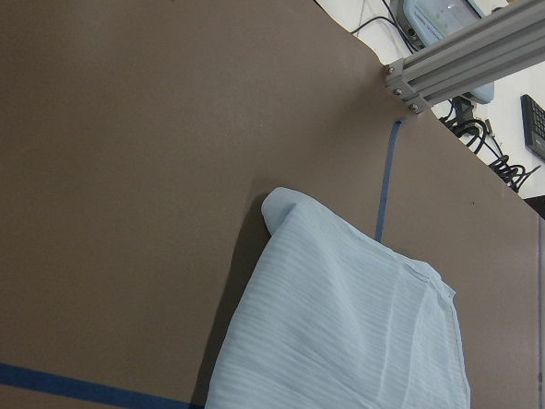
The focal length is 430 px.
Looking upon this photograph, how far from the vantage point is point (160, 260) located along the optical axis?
0.965ft

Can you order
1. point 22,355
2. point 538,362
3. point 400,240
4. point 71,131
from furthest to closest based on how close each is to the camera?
1. point 538,362
2. point 400,240
3. point 71,131
4. point 22,355

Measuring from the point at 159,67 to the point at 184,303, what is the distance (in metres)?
0.175

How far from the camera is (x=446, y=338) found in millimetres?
486

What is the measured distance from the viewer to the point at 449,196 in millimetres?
555

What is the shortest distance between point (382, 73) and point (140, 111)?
0.311 metres

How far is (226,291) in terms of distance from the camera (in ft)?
1.056

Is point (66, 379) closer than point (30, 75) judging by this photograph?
Yes

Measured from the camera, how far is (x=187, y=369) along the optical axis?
0.290 meters

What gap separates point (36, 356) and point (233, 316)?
0.413 ft

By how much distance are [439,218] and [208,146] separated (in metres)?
0.327

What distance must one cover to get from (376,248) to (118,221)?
26.5 cm

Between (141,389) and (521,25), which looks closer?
(141,389)

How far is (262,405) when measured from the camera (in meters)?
0.311

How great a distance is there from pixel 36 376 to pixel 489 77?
478mm

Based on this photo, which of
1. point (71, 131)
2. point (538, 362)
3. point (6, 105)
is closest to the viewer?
point (6, 105)

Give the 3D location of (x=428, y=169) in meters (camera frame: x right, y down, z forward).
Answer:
(0.195, -0.044, 0.534)

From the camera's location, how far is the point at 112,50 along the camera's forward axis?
11.91 inches

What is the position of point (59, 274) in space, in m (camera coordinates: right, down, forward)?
(-0.126, 0.042, 0.253)

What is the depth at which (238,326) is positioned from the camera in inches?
12.08

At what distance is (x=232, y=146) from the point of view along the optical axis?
35.2 centimetres

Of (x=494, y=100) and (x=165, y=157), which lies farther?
(x=494, y=100)

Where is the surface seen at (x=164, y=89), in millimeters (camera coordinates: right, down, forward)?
(-80, -86, 322)
